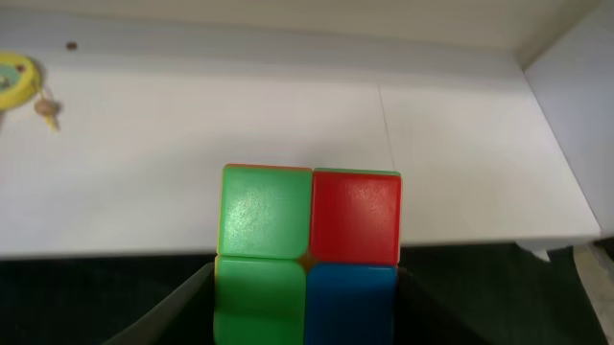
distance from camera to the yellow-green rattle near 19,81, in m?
Roughly 0.219 m from the viewpoint.
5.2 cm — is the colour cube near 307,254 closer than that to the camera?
nope
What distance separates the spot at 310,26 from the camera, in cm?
The spot at 310,26 sits about 28.9 cm away.
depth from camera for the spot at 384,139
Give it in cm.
Estimated at 25.9 cm.
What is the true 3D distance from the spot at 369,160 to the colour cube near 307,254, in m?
Close to 0.174 m.
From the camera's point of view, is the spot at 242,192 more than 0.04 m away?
yep
